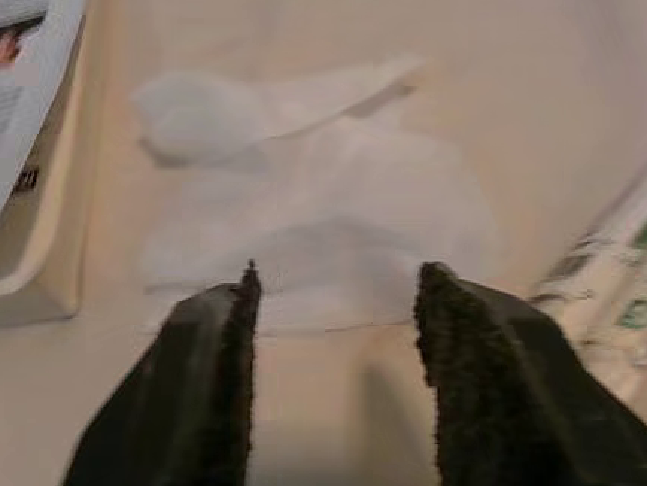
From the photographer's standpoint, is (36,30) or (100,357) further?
(36,30)

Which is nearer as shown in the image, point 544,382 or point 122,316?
point 544,382

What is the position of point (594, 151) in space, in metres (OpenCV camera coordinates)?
(0.078, -0.026, 0.179)

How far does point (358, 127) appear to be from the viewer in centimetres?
19.1

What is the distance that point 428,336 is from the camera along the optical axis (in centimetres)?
12.0

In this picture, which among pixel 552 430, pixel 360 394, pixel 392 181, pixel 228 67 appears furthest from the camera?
pixel 228 67

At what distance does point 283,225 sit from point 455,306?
0.086m

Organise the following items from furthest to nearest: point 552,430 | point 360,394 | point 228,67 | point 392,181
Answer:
1. point 228,67
2. point 392,181
3. point 360,394
4. point 552,430

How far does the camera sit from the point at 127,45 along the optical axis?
241 millimetres

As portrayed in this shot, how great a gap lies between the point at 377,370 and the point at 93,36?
0.171 metres

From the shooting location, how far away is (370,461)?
13.3cm

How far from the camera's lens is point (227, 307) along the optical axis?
8.4 cm

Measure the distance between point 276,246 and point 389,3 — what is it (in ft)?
0.400

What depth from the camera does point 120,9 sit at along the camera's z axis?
25.6 centimetres

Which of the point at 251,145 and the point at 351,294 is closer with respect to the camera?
the point at 351,294

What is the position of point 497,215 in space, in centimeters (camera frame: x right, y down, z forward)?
(4.8, -0.7, 16.9)

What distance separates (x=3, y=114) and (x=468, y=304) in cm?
18.1

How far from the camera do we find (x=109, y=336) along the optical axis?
164 millimetres

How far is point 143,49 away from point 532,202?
0.161 m

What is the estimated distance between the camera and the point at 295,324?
0.517ft

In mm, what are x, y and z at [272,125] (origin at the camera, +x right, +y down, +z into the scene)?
(-17, -38, 193)

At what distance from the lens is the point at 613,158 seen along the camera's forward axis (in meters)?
0.177

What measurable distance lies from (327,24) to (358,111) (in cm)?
5.6
